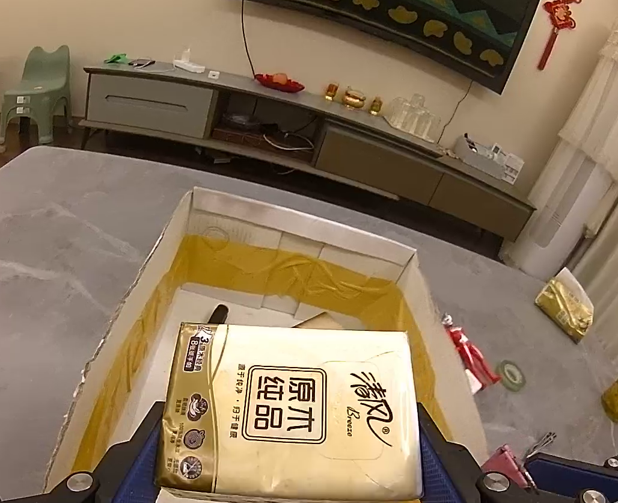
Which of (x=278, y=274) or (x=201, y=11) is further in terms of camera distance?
(x=201, y=11)

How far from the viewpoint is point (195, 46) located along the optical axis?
61.89 inches

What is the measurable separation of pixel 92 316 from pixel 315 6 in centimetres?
164.0

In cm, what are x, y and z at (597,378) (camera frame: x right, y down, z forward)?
(56.2, 21.3, 52.0)

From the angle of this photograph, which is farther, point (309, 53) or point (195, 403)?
point (309, 53)

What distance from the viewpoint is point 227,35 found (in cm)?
155.8

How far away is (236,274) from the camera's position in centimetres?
36.7

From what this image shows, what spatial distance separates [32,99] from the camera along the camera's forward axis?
128.4 centimetres

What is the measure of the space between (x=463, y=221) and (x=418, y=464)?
207.0cm

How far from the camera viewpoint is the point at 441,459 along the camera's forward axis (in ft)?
0.259

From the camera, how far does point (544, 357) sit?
50.8cm

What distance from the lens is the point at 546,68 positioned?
158.5 cm

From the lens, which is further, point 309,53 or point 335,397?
point 309,53

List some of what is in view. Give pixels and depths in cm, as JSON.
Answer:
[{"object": "gold tissue pack", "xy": [294, 413], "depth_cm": 9.2}, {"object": "white box", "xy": [192, 221], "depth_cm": 33.1}]

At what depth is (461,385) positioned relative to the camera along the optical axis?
22.7 cm

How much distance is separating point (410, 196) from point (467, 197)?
0.287 m

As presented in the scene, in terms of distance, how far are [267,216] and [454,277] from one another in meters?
0.406

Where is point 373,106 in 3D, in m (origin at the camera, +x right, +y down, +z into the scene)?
(0.329, -0.750, 1.777)
